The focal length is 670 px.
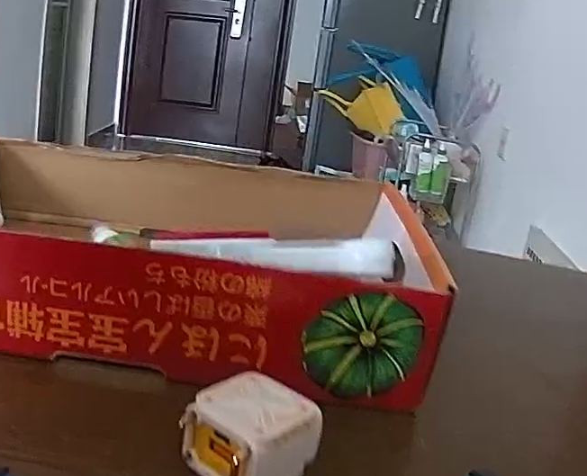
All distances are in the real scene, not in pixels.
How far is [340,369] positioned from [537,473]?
112 millimetres

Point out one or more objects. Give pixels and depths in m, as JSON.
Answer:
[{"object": "small cream cube charger", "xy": [254, 437], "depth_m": 0.242}, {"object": "red cardboard box", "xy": [141, 307], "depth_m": 0.313}]

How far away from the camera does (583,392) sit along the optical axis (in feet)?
1.278

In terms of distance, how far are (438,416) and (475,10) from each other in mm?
2359

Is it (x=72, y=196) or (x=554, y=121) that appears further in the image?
(x=554, y=121)

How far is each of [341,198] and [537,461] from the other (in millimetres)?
273

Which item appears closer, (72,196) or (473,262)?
(72,196)

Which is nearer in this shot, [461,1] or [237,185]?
[237,185]

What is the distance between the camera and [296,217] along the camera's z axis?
0.532 metres

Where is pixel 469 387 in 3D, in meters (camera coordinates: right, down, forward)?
(0.103, 0.085, 0.375)

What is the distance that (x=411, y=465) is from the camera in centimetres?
29.3

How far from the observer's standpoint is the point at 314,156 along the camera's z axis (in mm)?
3156

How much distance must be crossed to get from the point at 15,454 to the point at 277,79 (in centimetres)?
462.7

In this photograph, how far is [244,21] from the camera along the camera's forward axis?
4611mm

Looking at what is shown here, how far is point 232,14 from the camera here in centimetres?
459.9

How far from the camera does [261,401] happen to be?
265 mm

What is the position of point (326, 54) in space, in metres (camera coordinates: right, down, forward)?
(0.157, -0.844, 3.003)

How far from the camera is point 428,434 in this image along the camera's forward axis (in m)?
0.320
